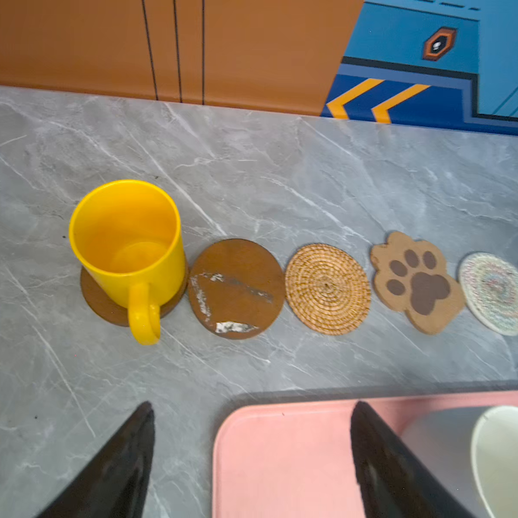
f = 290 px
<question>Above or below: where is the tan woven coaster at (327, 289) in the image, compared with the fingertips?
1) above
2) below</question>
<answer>1)</answer>
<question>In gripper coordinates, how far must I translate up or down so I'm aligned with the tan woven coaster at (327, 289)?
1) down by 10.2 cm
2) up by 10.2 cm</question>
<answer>1)</answer>
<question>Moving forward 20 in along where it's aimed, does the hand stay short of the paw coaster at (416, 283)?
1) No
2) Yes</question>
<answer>1)</answer>
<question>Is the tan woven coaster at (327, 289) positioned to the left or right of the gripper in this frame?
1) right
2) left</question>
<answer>1)</answer>
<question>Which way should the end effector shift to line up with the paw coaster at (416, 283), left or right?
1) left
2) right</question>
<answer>2)</answer>
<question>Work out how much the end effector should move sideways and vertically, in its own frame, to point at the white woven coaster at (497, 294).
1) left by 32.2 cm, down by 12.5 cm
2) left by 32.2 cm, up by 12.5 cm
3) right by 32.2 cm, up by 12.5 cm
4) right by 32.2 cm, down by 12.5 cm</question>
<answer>4)</answer>
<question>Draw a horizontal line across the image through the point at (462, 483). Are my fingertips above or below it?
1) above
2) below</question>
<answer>1)</answer>
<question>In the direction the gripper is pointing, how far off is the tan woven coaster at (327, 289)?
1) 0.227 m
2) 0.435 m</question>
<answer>1)</answer>
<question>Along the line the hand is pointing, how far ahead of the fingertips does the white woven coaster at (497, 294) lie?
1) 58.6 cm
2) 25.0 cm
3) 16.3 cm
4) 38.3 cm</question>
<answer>2)</answer>
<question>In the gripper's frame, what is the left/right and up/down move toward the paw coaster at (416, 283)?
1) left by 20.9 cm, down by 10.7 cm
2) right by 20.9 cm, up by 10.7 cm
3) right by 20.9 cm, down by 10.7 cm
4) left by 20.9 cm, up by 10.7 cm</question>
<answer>3)</answer>
